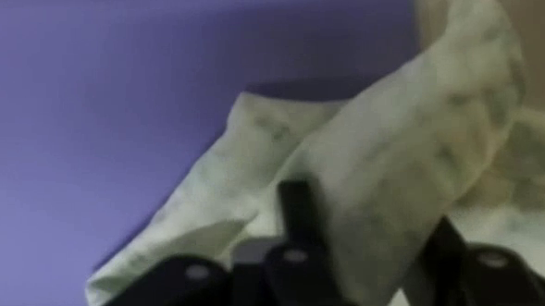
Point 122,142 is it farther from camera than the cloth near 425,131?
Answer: Yes.
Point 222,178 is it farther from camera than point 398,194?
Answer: Yes.
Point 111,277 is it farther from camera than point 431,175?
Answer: Yes.
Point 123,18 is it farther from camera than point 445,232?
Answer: Yes.
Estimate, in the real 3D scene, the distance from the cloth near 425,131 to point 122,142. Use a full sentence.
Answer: Measured in 3D, the distance from the cloth near 425,131 to point 122,142 is 82 mm.
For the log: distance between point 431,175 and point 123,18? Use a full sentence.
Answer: The real-world distance between point 431,175 and point 123,18 is approximately 88 mm.
